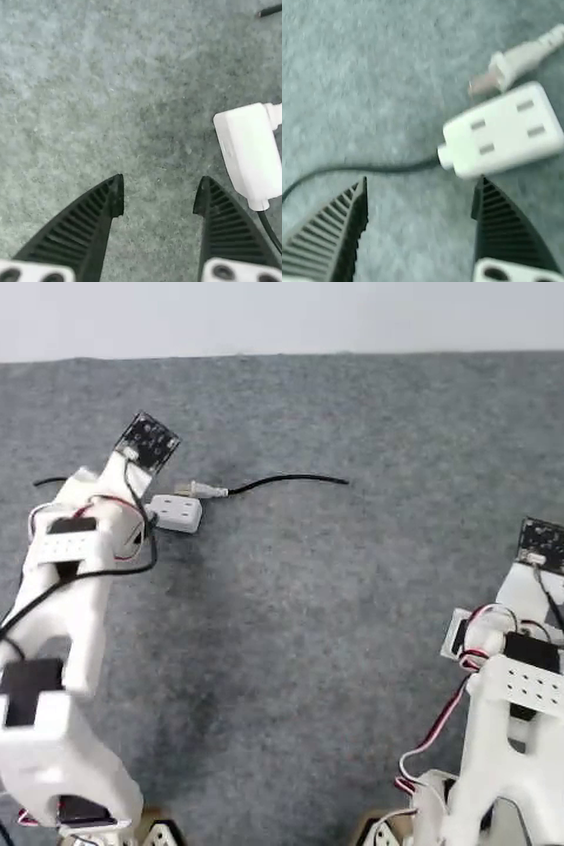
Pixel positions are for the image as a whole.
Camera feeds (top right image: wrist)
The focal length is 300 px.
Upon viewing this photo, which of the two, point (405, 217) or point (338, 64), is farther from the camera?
point (338, 64)

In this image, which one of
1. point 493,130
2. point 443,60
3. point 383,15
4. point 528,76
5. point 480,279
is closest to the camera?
point 480,279

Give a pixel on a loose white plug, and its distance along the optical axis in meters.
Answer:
(522, 53), 0.146 meters

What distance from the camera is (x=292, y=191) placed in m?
0.203

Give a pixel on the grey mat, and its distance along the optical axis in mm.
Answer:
(322,78), 213 mm

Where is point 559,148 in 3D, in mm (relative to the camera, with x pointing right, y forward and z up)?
(56, 128, -3)

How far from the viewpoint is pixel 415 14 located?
194 millimetres

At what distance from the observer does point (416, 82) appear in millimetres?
183

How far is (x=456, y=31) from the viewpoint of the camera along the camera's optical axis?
0.592ft

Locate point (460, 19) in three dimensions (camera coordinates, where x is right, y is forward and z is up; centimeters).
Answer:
(2.2, 18.1, 7.3)

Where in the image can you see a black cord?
(362, 169)

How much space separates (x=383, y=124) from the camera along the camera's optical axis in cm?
18.6

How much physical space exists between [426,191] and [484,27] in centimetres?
10.0

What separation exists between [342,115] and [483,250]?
5.57 inches

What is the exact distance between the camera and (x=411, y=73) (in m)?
0.186

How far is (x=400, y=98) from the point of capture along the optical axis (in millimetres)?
186

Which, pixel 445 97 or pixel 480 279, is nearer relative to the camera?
pixel 480 279

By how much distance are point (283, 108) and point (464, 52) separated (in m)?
0.142

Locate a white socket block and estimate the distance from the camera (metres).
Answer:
[503,133], 0.137 metres

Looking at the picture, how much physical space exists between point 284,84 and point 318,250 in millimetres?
180

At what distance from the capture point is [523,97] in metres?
0.136
